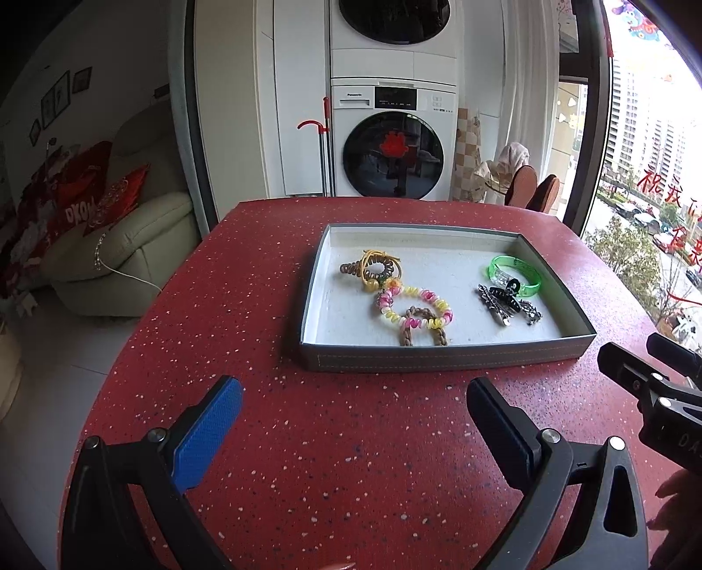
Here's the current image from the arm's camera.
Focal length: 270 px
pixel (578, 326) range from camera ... 22.0 centimetres
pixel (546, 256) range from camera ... 36.9 centimetres
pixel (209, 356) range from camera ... 23.2 centimetres
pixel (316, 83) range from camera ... 94.6 centimetres
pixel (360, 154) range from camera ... 117.1 centimetres
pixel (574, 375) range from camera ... 19.8 centimetres
